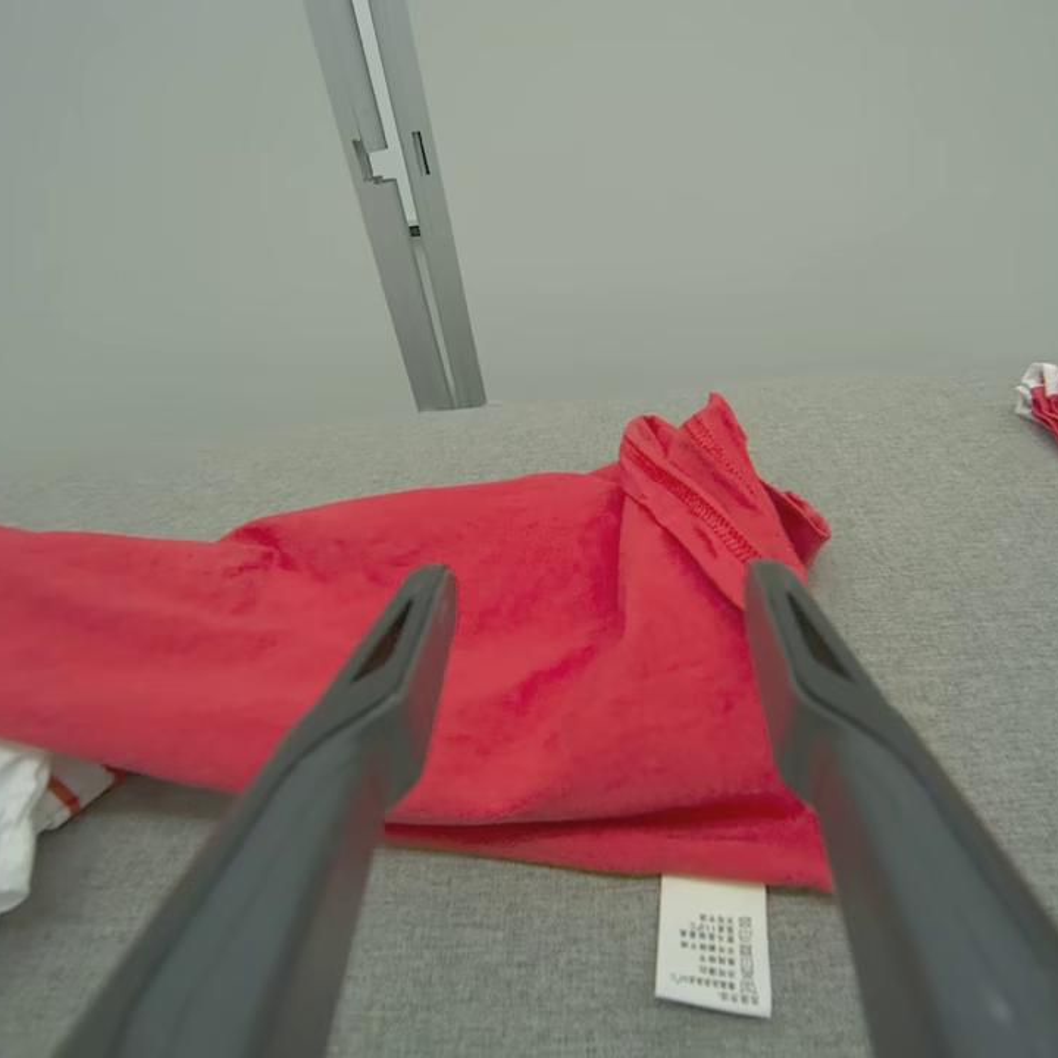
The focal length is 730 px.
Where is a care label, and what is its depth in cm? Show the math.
Pixel: (713, 913)
Opposite edges: (658, 943), (767, 950)
Apparent span = √((767 − 658)² + (950 − 943)²) = 109 px
Real span ≈ 2.5 cm
Distance from the camera = focal length × real span ÷ apparent span = 730 × 2.5 ÷ 109 = 16.7 cm
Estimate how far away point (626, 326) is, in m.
0.718
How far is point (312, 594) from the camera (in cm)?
25.7
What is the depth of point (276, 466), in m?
0.406
